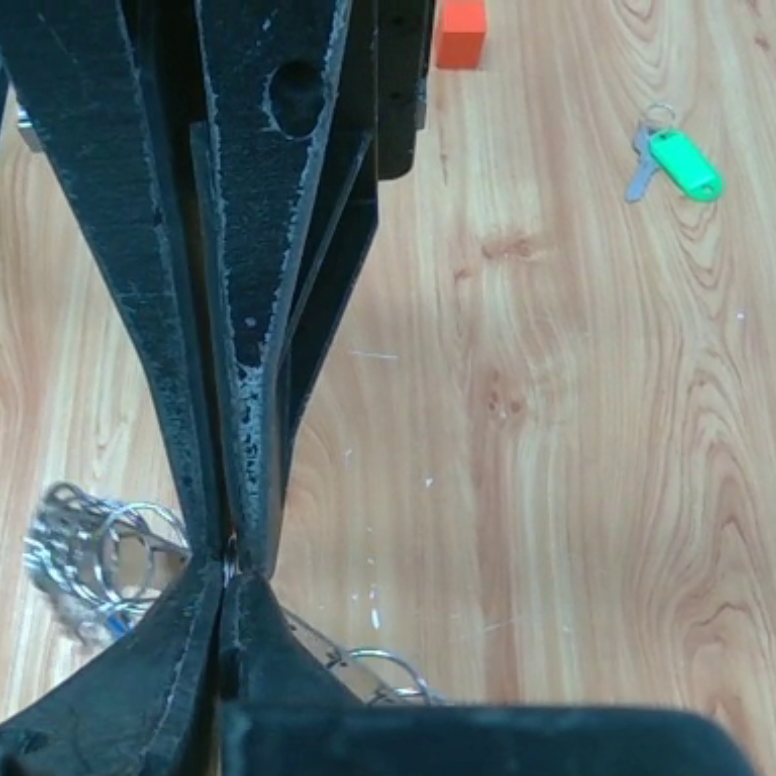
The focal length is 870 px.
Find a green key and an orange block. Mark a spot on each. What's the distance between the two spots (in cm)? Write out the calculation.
Green key: at (675, 152), depth: about 46.5 cm
Orange block: at (461, 39), depth: about 48.3 cm
Gap in the image plane: about 13.2 cm
Depth gap = 48.3 - 46.5 = 1.8 cm
Straight-line distance = sqrt(gap in the image plane^2 + depth gap^2) = sqrt(13.2^2 + 1.8^2) = 13.3 cm
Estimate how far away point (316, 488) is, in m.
0.41
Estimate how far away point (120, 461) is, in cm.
41.7
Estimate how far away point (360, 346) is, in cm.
43.5
